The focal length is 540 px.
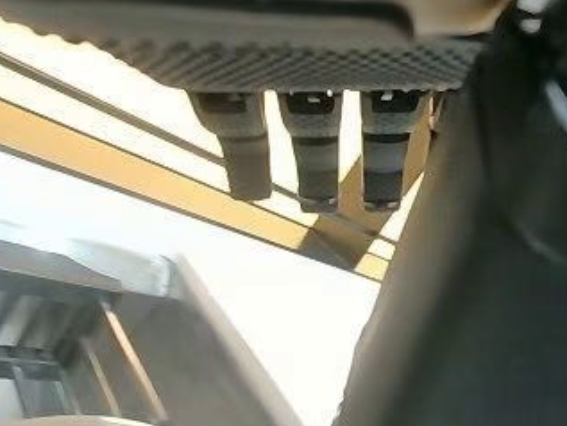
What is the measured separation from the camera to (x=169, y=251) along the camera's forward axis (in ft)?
1.644

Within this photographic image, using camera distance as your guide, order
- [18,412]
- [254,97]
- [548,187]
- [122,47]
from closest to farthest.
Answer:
[548,187]
[122,47]
[254,97]
[18,412]

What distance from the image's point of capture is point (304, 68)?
7.6 centimetres

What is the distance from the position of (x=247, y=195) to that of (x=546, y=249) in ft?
0.396

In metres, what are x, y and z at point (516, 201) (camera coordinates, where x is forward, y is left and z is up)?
(0.052, -0.023, 0.001)

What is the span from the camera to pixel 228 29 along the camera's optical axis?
6.4 centimetres

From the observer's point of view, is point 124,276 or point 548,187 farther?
point 124,276

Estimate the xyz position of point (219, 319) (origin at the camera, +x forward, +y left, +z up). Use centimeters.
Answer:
(46.3, 5.4, -9.0)

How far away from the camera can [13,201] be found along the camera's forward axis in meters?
0.424

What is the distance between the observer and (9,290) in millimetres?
390

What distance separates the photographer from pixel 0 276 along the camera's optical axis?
1.251ft

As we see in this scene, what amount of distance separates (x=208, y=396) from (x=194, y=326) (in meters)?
0.067

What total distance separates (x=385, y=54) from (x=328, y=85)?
0.015 meters

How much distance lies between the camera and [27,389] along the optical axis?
388 millimetres

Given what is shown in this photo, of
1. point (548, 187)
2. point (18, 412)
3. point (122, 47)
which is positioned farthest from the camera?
point (18, 412)

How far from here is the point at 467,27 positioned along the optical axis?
0.057 m

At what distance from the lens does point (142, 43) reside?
2.74 inches

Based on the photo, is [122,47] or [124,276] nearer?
[122,47]

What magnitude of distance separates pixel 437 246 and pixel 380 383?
22 millimetres

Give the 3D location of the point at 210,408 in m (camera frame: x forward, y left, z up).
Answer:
(0.409, 0.055, -0.147)

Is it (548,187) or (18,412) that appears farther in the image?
(18,412)

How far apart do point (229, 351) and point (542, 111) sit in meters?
0.413

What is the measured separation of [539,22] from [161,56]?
0.045 metres
